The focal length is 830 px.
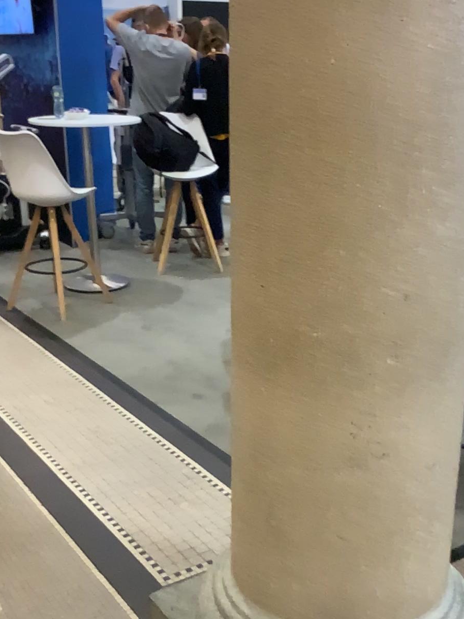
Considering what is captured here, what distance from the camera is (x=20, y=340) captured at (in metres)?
4.61

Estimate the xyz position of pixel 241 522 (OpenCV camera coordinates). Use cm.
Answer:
(2, 49, 189)

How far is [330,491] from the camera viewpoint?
5.62ft

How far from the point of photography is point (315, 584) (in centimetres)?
179

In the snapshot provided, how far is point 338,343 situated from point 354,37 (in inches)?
22.0

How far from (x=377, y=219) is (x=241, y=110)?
1.11 feet

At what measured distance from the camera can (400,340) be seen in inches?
63.8

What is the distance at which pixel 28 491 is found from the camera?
300cm

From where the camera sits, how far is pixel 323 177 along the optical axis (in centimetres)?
153

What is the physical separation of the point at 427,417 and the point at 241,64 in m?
0.79

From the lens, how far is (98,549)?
2622mm

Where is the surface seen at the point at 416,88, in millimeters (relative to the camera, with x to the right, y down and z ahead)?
(325, -389, 1483)

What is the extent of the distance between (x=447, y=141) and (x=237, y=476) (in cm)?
84

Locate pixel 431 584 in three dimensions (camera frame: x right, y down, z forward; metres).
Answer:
(0.46, 0.63, 1.87)

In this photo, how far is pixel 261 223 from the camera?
1639 mm

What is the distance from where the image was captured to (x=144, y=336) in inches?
183
